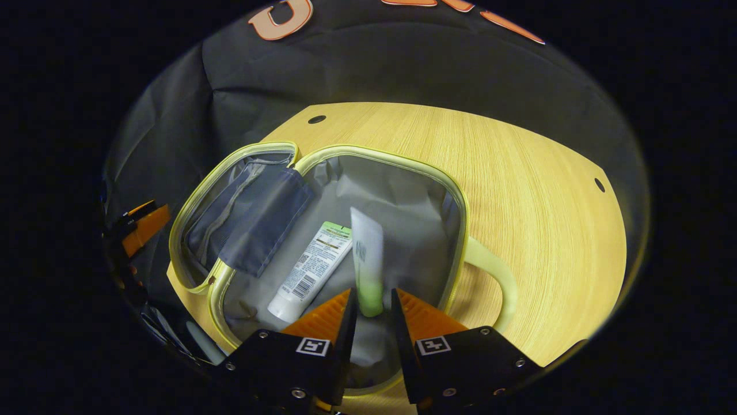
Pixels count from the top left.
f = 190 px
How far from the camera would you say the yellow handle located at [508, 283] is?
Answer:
13.1 cm.
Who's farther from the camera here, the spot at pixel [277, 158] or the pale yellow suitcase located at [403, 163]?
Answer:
The spot at pixel [277, 158].
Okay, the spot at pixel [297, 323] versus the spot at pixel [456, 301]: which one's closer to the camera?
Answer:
The spot at pixel [297, 323].
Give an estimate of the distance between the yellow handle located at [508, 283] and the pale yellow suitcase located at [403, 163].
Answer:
18.8 cm.
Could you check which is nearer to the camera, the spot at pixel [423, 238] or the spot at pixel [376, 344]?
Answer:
The spot at pixel [376, 344].
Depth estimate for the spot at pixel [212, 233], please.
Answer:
23.7 cm.
